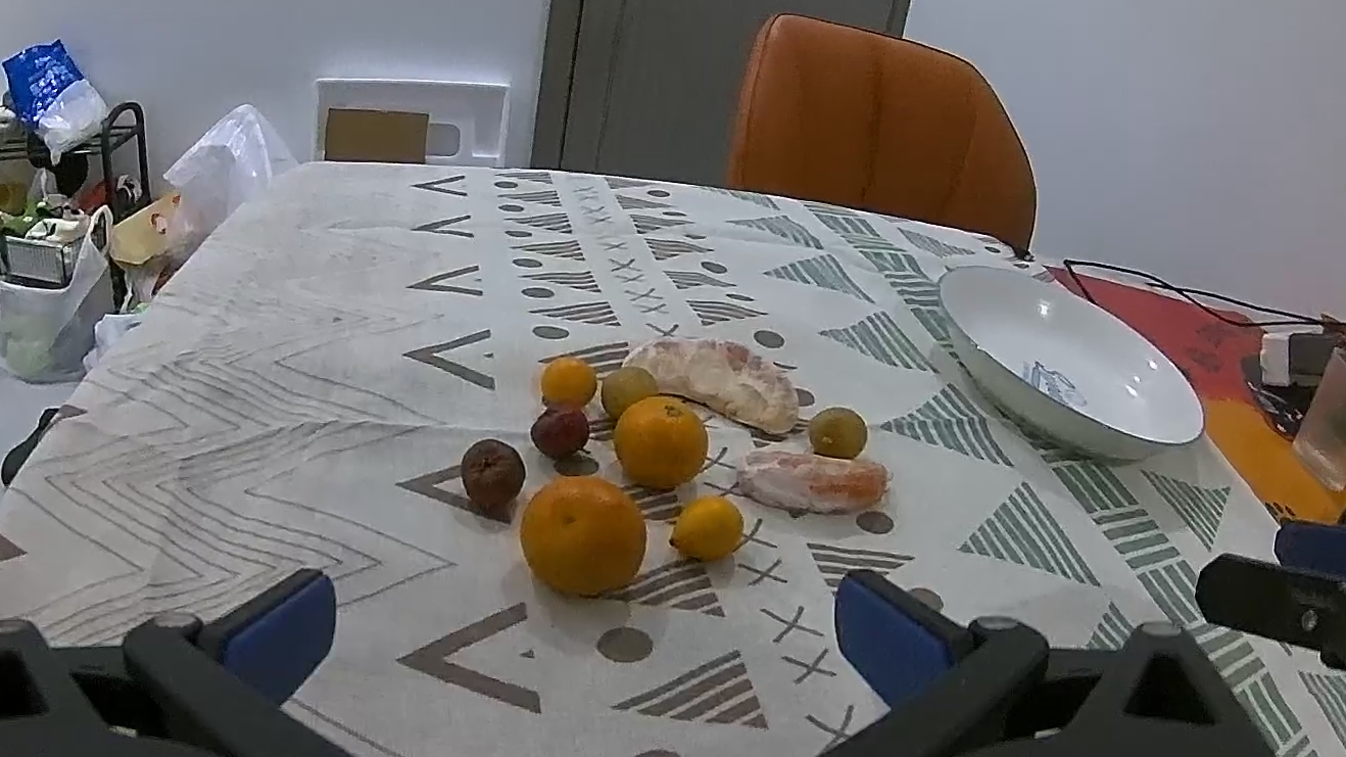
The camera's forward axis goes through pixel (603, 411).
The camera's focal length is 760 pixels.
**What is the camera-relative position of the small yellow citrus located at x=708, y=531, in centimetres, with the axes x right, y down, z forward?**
(4.4, 5.1, 28.0)

